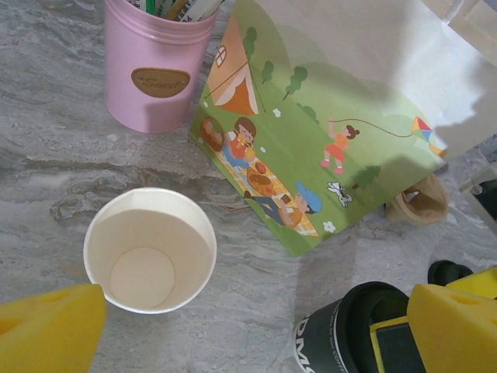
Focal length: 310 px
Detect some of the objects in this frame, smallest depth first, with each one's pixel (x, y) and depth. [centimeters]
black coffee cup: [335, 337], 23.2 cm
illustrated paper bag: [318, 113], 24.7 cm
pink metal bucket: [153, 64], 28.9 cm
white paper cup: [149, 250], 30.7 cm

